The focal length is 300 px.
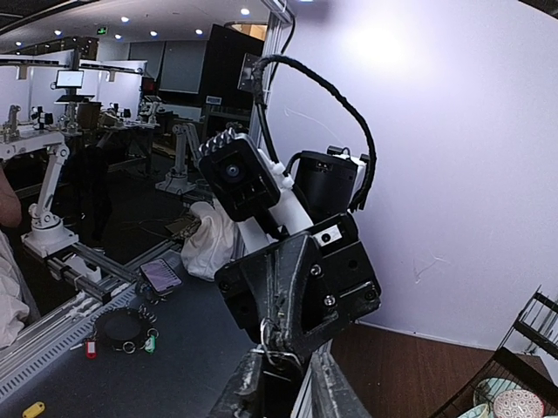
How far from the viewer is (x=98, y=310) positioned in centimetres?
58.0

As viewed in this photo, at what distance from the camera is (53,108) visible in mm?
2470

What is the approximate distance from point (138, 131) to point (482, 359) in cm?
433.0

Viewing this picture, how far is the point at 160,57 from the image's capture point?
5257mm

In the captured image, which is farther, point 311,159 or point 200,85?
point 200,85

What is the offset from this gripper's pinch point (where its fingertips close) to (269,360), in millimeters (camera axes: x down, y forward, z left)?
(6, 15, 7)

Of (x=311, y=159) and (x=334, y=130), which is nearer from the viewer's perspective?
(x=311, y=159)

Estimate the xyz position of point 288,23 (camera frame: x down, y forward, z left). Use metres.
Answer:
(-0.449, 0.629, -0.013)

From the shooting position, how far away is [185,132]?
1283mm

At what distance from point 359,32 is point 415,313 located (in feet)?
2.505

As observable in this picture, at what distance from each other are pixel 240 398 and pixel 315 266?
0.109 meters

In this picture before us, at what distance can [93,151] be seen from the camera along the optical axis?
171.7cm

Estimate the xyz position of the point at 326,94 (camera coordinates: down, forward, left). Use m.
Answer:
(-0.269, 0.671, -0.105)

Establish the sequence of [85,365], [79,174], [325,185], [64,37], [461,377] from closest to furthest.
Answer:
[325,185] → [85,365] → [461,377] → [79,174] → [64,37]

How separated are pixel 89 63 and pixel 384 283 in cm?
381.8

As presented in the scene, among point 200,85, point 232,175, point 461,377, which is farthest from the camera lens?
point 200,85

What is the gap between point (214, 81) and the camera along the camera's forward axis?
740mm

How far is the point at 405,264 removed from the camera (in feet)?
2.411

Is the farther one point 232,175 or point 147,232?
point 147,232

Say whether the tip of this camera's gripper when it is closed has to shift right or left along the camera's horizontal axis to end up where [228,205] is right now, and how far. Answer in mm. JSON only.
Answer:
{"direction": "left", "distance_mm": 35}

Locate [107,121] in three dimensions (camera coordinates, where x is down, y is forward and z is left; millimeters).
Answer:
(-1039, 3075, 2131)

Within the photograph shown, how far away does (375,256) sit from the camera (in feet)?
2.471

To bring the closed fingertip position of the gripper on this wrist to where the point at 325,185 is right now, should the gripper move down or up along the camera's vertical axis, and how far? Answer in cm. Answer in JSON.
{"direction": "up", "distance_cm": 7.3}

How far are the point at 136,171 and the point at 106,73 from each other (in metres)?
1.438

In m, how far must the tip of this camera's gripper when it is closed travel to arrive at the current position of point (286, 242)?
0.093

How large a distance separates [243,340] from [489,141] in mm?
748

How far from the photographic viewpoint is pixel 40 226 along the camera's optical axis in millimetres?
665
